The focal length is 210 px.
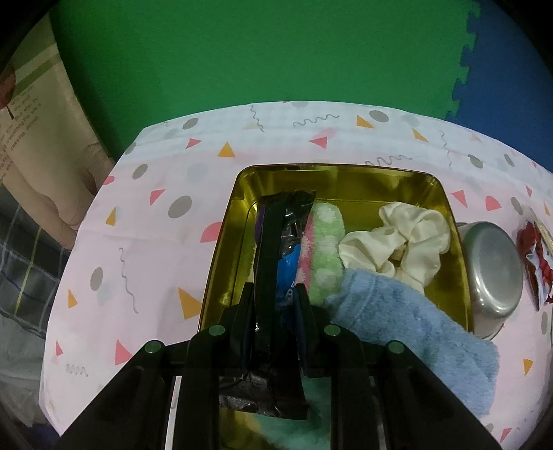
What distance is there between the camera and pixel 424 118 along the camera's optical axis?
0.815 feet

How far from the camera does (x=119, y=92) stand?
29.0cm

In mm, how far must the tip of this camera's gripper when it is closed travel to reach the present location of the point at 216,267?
40

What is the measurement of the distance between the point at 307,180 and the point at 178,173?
177 millimetres

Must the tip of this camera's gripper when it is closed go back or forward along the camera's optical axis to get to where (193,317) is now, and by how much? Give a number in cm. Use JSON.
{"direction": "forward", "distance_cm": 3.3}

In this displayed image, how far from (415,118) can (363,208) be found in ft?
0.739

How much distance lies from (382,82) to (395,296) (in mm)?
329

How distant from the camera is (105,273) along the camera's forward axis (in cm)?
19.7

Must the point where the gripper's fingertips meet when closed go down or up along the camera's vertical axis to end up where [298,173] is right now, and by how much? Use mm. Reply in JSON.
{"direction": "up", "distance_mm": 86}

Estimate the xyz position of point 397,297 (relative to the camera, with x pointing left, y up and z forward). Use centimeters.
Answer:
(-6.2, -3.1, 9.3)

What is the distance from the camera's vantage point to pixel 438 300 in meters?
0.129

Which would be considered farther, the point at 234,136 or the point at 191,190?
the point at 234,136

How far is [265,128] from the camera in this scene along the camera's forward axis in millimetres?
273

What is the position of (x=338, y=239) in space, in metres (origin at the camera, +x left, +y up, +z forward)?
(-0.046, -0.003, 0.152)

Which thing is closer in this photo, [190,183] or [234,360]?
[234,360]

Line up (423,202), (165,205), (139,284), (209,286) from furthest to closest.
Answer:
(165,205)
(139,284)
(423,202)
(209,286)

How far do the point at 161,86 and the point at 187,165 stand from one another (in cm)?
22.0

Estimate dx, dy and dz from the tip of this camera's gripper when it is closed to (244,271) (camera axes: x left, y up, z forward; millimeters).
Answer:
(25, 5, 41)

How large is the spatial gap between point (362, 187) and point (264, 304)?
13.5cm

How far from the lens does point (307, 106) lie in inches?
11.38

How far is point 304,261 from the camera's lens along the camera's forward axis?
0.142 metres

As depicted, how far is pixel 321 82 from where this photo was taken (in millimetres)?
269

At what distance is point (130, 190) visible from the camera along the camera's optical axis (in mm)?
261

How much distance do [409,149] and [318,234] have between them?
19.4cm

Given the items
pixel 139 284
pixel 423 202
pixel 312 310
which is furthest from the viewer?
pixel 139 284

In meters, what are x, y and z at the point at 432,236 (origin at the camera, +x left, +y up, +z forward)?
(-0.114, 0.000, 0.124)

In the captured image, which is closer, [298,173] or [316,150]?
[298,173]
